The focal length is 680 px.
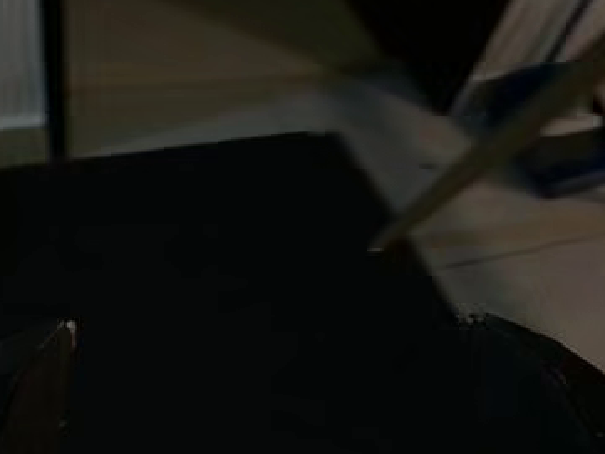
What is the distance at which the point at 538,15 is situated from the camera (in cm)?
142.9

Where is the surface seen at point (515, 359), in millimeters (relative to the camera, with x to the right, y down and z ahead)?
(29, 18, 98)

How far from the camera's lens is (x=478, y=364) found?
0.11 m

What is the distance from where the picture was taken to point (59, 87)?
1.00m

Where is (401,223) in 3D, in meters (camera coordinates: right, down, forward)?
(0.159, -0.005, 1.152)

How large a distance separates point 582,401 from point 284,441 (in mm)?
853

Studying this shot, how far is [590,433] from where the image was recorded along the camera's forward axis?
3.13 inches

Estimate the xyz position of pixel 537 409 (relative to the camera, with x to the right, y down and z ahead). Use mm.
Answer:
(29, 23, 89)

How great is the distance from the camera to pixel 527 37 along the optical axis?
1.46 meters

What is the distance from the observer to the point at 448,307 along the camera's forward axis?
1.11 meters

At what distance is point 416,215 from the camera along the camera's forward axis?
112.8cm

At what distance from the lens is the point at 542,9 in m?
1.41

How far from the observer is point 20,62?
96.4cm
